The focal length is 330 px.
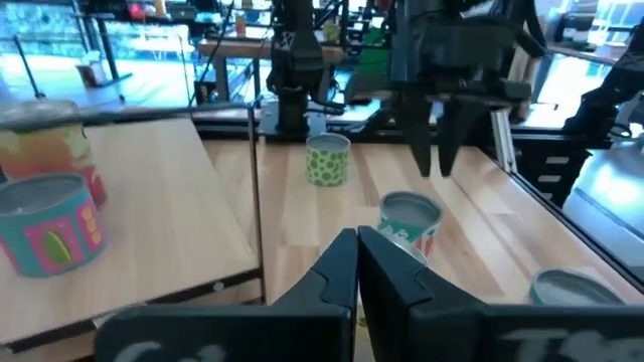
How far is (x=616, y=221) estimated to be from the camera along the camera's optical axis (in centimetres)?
189.7

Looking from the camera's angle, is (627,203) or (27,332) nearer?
(27,332)

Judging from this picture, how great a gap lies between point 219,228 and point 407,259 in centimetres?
25.8

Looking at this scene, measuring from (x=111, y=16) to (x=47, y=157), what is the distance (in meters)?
3.821

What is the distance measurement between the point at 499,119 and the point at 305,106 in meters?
0.346

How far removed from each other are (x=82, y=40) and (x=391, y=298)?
434.1 centimetres

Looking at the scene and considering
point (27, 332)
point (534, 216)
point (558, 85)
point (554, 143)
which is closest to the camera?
point (27, 332)

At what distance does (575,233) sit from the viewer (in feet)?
1.317

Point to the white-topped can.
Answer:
(412, 221)

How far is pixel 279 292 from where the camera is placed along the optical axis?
0.304 m

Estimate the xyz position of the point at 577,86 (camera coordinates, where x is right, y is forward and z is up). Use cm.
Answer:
(267.6, 342.6, 103.3)

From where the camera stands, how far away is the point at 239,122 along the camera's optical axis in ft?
2.106

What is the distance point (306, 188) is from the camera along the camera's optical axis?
1.528ft

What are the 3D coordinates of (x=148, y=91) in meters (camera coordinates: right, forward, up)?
(-1.778, 3.257, 0.938)

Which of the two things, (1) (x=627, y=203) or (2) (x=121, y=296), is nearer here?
(2) (x=121, y=296)

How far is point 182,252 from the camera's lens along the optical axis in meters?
0.276

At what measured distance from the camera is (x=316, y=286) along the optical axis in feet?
0.216

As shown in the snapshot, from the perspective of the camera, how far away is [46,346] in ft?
0.724
